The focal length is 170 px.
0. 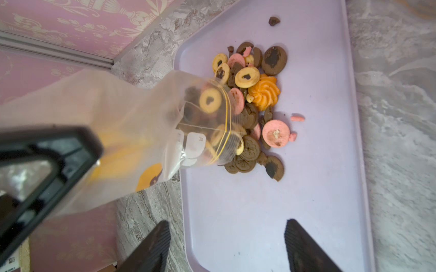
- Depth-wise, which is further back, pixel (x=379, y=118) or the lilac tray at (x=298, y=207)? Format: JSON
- {"estimate": "lilac tray at (x=298, y=207)"}
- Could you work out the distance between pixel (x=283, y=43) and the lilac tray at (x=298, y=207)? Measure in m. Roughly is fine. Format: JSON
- {"estimate_m": 0.17}
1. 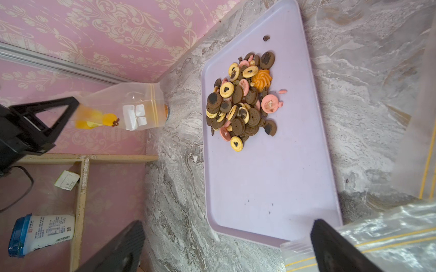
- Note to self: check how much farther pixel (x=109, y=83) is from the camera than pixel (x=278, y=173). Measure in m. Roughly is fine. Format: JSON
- {"estimate_m": 0.47}
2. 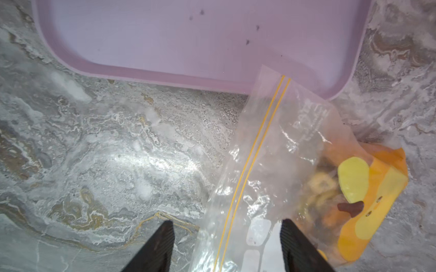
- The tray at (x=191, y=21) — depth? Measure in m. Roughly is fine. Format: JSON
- {"estimate_m": 0.15}
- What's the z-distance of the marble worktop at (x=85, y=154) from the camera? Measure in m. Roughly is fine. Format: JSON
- {"estimate_m": 0.17}
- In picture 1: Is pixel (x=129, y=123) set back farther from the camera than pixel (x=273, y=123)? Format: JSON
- {"estimate": true}
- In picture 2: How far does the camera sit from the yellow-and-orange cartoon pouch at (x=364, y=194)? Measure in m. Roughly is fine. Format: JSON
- {"estimate_m": 0.16}
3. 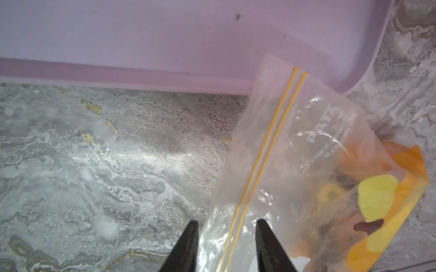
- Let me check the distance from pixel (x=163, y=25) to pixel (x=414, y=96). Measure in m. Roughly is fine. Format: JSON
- {"estimate_m": 0.25}
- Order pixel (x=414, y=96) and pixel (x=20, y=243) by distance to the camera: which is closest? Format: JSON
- {"estimate": "pixel (x=20, y=243)"}
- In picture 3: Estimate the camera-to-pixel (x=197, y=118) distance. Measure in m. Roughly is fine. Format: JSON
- {"estimate_m": 0.13}
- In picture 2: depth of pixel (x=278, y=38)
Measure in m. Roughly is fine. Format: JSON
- {"estimate_m": 0.16}
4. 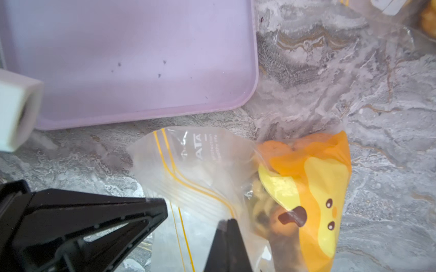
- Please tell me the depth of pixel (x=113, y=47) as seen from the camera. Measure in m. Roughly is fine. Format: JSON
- {"estimate_m": 0.19}
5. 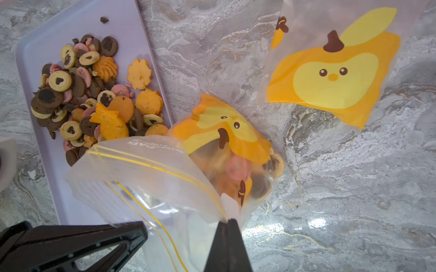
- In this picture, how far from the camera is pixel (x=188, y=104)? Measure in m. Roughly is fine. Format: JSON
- {"estimate_m": 0.27}
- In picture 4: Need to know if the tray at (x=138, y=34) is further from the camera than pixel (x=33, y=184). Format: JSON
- {"estimate": false}
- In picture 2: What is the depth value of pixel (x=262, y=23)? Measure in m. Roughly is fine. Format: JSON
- {"estimate_m": 0.15}
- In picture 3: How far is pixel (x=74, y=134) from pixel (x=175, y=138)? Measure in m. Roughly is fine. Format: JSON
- {"estimate_m": 0.06}
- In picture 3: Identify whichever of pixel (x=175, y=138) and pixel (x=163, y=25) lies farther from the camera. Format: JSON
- {"estimate": "pixel (x=175, y=138)"}
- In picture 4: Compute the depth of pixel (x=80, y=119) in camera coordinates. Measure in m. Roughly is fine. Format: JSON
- {"estimate_m": 0.21}
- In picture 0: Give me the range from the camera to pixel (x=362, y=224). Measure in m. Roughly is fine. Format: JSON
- {"estimate_m": 0.15}
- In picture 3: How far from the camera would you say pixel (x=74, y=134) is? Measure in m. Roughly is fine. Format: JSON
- {"estimate_m": 0.11}
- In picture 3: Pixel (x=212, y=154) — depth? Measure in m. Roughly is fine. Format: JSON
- {"estimate_m": 0.14}
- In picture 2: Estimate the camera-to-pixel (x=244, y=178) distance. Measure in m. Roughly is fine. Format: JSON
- {"estimate_m": 0.15}
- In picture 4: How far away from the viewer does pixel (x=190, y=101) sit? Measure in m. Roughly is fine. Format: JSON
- {"estimate_m": 0.20}
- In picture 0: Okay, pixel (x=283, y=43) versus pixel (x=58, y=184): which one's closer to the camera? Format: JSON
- {"estimate": "pixel (x=58, y=184)"}
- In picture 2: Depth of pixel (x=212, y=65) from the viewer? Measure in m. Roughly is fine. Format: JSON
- {"estimate_m": 0.16}
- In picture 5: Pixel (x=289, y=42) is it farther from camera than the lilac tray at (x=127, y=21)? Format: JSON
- {"estimate": false}
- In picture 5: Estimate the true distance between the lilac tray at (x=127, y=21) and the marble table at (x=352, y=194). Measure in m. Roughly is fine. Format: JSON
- {"estimate_m": 0.41}
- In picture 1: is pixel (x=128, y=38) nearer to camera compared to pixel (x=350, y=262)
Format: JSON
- {"estimate": false}
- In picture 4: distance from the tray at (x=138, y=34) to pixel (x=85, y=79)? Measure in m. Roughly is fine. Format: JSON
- {"estimate_m": 0.08}
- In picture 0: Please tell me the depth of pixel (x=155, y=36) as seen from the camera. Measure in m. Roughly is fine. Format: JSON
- {"estimate_m": 0.40}
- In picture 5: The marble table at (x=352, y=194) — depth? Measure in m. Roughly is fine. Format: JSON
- {"estimate_m": 0.22}
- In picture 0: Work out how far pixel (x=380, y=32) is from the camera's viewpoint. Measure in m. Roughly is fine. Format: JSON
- {"estimate_m": 0.14}
